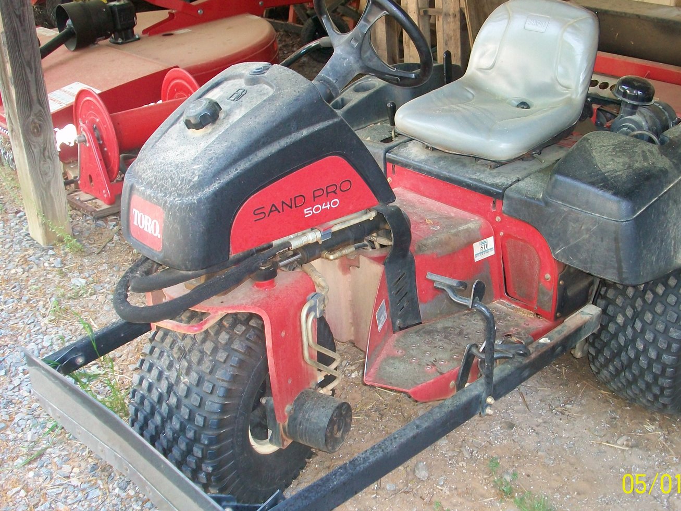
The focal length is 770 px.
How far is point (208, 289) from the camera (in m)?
1.598
